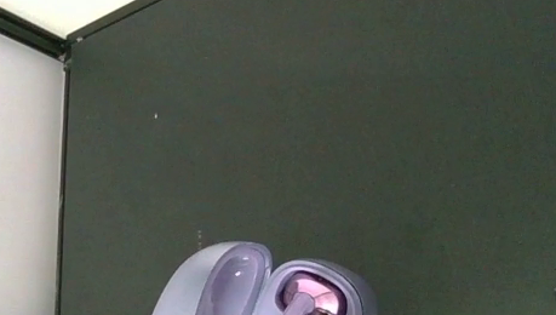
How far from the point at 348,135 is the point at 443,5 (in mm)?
162

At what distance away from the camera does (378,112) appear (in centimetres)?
55.4

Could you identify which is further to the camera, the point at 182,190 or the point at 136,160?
the point at 136,160

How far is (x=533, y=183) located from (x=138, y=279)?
472 mm

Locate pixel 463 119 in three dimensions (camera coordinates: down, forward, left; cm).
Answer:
(-3.6, 50.7, -17.5)

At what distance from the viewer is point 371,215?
53.0 centimetres

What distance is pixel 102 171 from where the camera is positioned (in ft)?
2.477

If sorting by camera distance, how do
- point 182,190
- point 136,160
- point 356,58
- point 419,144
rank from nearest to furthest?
point 419,144 < point 356,58 < point 182,190 < point 136,160

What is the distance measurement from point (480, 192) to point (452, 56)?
0.455 feet

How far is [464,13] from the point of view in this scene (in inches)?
20.97

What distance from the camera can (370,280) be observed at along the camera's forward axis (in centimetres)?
51.5

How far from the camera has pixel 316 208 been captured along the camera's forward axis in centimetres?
56.2

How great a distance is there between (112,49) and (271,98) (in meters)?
0.327

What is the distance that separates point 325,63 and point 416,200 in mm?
191

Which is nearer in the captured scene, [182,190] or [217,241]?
[217,241]

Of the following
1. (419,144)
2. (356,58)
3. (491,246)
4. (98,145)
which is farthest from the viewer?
(98,145)

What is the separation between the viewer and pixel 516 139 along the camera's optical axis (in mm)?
479

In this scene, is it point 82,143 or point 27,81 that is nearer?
point 82,143

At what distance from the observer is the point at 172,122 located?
703mm

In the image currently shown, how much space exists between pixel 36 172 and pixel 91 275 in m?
0.217

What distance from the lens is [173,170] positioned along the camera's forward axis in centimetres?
68.1

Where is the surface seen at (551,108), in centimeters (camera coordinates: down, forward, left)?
(-4.3, 47.0, -24.0)

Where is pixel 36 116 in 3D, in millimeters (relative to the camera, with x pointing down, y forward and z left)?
(-67, 849, 398)
